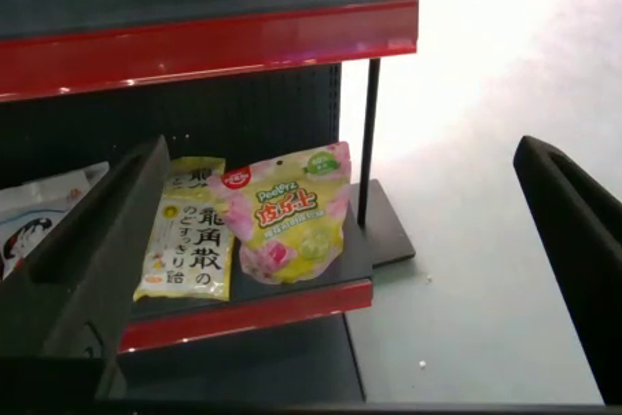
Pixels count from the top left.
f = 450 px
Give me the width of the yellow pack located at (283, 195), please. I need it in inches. 5.9 in
